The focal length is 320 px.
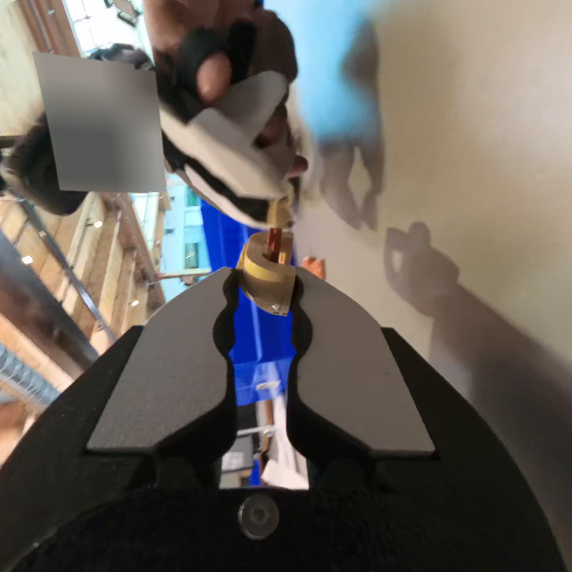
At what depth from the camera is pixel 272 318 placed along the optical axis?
0.32 m

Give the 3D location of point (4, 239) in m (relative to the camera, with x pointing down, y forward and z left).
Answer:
(-0.314, 2.049, 1.919)

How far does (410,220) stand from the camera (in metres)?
0.14

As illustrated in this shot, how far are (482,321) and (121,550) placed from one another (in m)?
0.11

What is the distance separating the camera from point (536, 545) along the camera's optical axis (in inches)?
2.01

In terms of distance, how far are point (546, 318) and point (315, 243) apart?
0.645 ft

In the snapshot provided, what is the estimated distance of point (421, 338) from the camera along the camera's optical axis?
13.5 centimetres

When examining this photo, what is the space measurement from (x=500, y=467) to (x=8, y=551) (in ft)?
0.27

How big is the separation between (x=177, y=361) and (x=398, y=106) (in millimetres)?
133

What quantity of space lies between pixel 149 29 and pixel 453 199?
184 millimetres

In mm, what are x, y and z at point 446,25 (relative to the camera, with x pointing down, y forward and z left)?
(-83, 110, -50)

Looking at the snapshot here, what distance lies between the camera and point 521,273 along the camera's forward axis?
3.51 inches

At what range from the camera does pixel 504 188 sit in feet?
0.30

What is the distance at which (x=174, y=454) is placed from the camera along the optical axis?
0.200 ft

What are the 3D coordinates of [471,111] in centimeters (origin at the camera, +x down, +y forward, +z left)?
(-5.2, 10.2, -5.4)

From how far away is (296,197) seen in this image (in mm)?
329

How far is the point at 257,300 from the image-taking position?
4.87 inches
